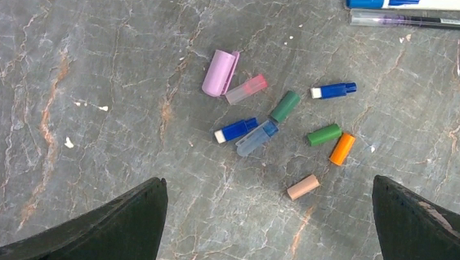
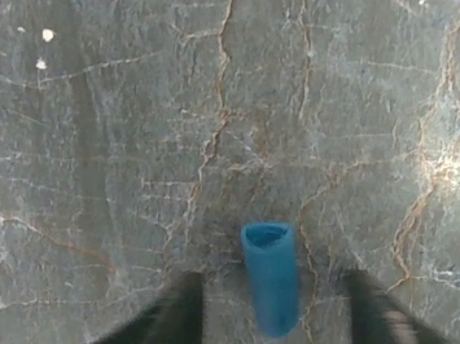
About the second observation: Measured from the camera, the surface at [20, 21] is 13.9 cm away.
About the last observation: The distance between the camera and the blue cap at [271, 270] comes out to 14.5 cm.
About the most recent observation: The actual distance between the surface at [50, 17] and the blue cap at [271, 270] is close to 8.1 cm.
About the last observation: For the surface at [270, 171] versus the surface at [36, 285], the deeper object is the surface at [36, 285].
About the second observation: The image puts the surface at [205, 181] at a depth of 14.4 cm.
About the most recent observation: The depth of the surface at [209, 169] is 14.3 cm.
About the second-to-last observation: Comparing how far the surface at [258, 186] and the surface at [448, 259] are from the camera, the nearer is the surface at [448, 259].
